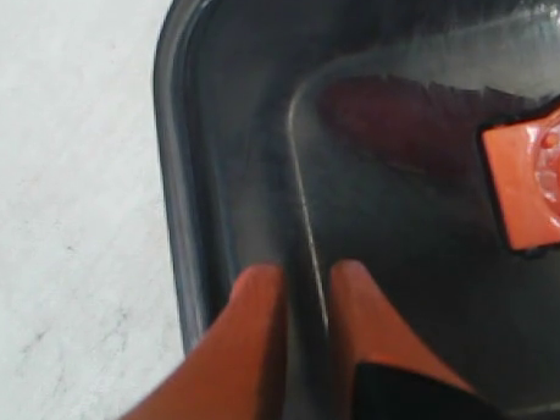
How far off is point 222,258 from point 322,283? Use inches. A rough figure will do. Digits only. 2
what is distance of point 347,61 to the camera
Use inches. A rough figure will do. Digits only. 7
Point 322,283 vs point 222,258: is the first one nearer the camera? no
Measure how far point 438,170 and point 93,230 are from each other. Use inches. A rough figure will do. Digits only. 5
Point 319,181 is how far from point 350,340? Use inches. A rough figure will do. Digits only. 4
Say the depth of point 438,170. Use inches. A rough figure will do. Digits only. 7
